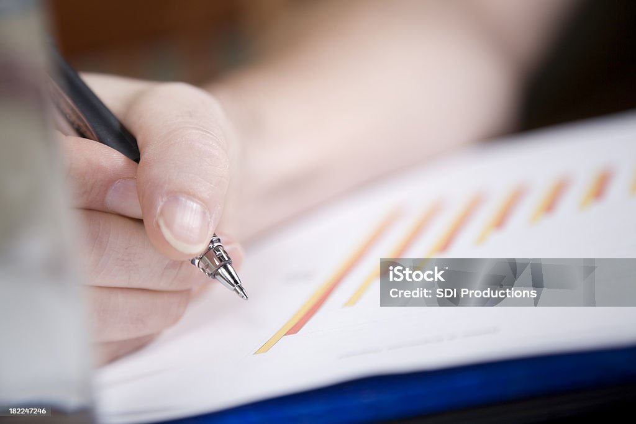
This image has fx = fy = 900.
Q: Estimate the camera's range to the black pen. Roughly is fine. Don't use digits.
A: Twenty-two centimetres.
